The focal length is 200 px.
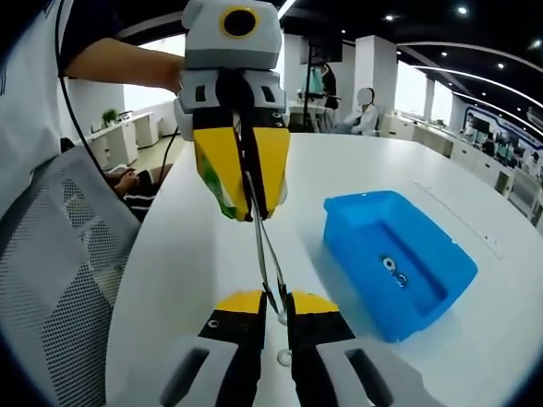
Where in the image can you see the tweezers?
(265,256)

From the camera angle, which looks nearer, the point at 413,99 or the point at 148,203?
the point at 148,203

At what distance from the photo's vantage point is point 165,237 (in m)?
0.229

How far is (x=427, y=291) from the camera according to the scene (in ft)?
0.492

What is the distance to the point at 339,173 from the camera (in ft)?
1.334

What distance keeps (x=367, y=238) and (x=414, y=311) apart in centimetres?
14.4

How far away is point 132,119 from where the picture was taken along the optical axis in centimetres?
270.8

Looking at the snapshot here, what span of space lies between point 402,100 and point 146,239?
559.3 centimetres

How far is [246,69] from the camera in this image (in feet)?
0.444

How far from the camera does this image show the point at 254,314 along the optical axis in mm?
80

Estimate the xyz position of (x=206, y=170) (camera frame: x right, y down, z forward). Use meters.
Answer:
(-0.036, -0.019, 0.104)

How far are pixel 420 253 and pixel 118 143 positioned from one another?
362.1 centimetres

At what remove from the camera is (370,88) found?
1.923 meters

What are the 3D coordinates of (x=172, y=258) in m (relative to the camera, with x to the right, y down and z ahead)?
(-0.116, 0.064, 0.200)

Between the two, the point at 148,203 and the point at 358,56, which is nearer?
the point at 148,203

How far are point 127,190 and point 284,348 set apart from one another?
0.866m

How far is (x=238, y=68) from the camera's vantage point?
5.24 inches

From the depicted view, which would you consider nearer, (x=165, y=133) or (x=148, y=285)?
(x=148, y=285)

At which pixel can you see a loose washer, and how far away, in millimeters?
(284, 357), 117 millimeters
